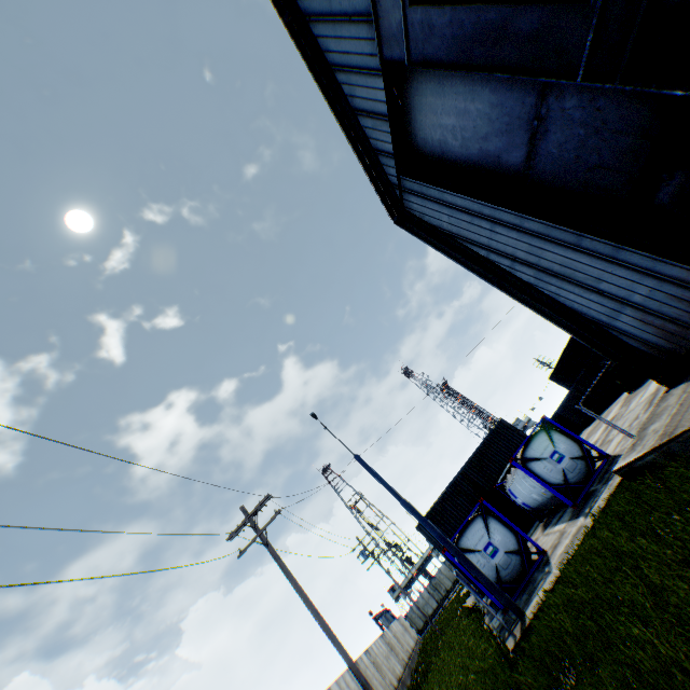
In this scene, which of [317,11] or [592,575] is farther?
[317,11]

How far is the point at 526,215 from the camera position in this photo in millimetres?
10070

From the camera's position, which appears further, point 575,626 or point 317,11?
point 317,11

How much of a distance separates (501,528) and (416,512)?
4.69 m

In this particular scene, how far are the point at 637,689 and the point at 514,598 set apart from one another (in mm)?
11417

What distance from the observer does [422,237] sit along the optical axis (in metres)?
14.1

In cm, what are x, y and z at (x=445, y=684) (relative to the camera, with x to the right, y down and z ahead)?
(399, 1341, 1365)

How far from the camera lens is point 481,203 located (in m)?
11.2

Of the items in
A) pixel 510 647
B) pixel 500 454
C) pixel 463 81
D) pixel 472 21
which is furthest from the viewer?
pixel 500 454

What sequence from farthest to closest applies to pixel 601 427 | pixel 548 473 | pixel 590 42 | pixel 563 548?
1. pixel 601 427
2. pixel 548 473
3. pixel 563 548
4. pixel 590 42

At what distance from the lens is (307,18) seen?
424 inches

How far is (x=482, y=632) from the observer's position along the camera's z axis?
1435 cm

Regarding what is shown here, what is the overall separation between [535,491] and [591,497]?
3.69m

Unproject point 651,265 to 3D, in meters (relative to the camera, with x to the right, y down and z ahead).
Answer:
(7.81, -2.02, 8.79)

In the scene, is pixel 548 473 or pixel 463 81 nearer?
pixel 463 81

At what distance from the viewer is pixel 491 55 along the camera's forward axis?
25.6ft

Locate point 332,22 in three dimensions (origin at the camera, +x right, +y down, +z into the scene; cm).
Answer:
(-37, -956, 1022)

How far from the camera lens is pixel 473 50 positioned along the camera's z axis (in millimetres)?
7965

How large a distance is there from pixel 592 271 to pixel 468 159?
5.06m

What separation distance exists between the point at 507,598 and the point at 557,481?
6.27m

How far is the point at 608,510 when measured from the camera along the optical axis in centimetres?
960

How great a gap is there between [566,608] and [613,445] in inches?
437

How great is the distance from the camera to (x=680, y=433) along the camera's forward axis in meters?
7.43
